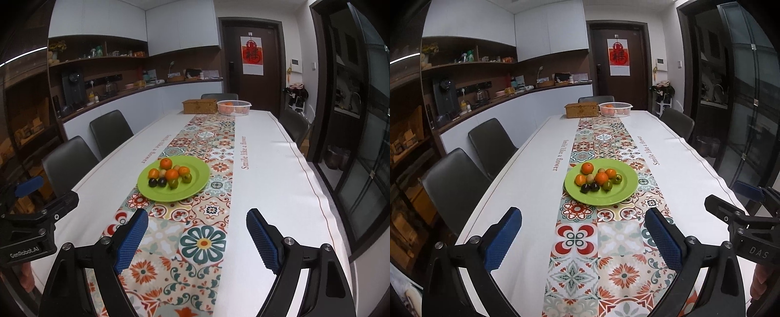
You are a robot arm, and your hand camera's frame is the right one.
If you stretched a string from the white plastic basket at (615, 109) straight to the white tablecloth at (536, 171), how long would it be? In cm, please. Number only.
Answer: 73.6
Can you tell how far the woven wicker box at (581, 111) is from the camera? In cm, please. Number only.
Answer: 109.0
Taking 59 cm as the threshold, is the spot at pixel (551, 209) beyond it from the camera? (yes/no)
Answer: No
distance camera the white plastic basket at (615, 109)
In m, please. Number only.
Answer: 0.995
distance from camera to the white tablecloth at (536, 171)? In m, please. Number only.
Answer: 0.549
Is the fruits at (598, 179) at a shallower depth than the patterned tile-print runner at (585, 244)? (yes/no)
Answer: No
